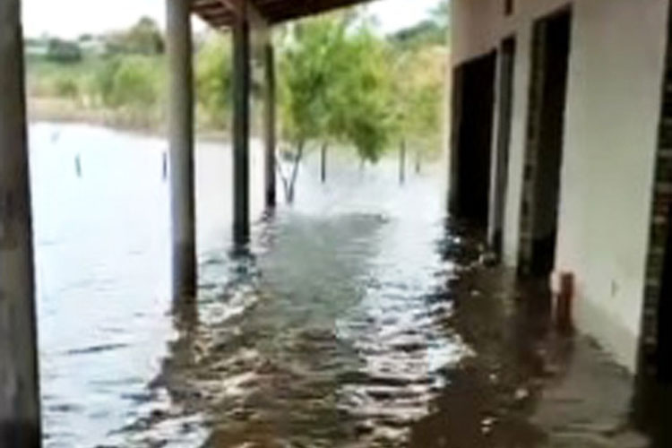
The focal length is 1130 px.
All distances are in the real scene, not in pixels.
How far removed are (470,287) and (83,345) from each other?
183 inches

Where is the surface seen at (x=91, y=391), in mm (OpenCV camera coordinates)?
(-1749, 1197, 8109)

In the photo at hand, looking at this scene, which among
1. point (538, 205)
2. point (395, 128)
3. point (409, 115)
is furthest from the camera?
point (409, 115)

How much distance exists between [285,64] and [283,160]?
3212 millimetres

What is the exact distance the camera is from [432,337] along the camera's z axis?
9820mm

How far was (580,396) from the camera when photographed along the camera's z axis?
7941 millimetres

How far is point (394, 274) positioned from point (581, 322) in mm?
3634

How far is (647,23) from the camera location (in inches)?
327

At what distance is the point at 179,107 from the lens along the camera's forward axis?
1152 cm

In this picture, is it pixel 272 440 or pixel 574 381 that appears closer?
pixel 272 440

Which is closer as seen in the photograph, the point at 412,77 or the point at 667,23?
the point at 667,23

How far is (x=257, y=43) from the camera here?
20.1 metres

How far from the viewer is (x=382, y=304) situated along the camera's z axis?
11445mm

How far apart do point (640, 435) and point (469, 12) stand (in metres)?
12.9

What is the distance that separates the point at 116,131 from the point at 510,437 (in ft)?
140

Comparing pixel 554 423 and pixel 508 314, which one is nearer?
pixel 554 423

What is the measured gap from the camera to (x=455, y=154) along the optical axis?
68.2 feet

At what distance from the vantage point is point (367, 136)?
86.1 feet

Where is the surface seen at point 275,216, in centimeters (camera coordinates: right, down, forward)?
(-108, -14, 2017)

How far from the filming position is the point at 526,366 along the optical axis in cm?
879

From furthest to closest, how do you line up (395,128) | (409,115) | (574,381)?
(409,115) → (395,128) → (574,381)

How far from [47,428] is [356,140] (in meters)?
19.4

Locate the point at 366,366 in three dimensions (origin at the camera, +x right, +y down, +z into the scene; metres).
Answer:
(0.24, 1.11, 8.81)
